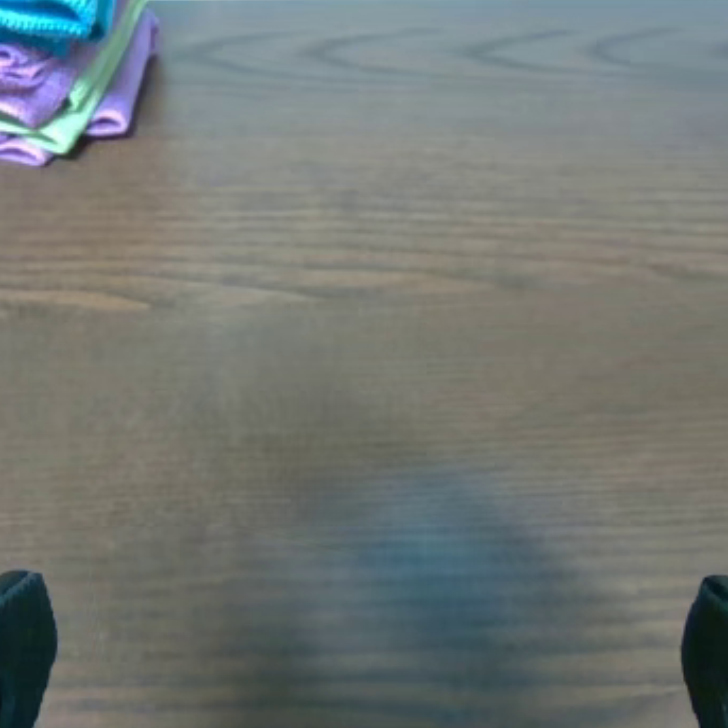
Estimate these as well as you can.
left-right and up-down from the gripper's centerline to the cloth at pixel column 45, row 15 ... Left: 0.148 m, then up: 0.079 m
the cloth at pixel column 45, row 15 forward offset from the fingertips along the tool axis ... 0.287 m
